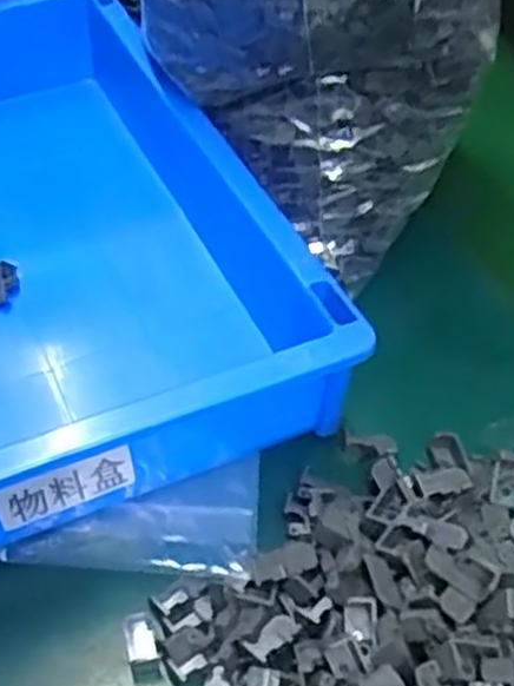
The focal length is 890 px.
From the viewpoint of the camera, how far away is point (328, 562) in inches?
12.23

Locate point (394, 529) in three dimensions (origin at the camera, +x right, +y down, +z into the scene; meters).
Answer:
(0.047, 0.064, 0.310)

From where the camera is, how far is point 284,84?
0.381 meters

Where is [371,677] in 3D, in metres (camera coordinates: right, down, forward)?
(0.034, 0.101, 0.273)

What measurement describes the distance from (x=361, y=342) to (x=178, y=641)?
4.70 inches

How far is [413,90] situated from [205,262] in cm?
12.4

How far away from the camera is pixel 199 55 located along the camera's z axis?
0.379m

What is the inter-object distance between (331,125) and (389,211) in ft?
0.165

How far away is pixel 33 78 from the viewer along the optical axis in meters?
0.499

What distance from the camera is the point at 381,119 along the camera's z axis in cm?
39.2

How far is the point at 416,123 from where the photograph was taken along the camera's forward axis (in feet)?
1.328

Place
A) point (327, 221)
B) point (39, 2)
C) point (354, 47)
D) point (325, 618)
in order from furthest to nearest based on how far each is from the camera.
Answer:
1. point (39, 2)
2. point (327, 221)
3. point (354, 47)
4. point (325, 618)

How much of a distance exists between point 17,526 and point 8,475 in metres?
0.044

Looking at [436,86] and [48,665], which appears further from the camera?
[436,86]

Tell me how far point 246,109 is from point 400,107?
2.65 inches

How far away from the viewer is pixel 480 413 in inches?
14.97

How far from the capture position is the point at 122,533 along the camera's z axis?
0.330 metres

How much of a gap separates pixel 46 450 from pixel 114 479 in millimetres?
45

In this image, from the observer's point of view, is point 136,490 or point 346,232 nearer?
point 136,490

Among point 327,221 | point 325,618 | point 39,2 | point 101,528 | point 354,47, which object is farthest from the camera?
point 39,2

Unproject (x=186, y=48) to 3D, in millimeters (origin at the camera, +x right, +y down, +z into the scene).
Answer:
(-31, -127, 382)

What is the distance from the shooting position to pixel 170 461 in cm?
34.2

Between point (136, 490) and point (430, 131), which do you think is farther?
point (430, 131)
